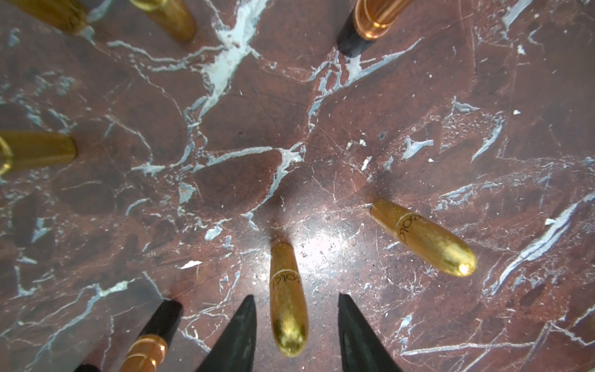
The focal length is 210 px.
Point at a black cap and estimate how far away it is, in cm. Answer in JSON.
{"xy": [164, 322], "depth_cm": 13.6}
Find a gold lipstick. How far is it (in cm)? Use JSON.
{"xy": [426, 238], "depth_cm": 10.6}
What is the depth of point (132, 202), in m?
0.136
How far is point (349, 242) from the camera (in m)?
0.162
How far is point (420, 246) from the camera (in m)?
0.109
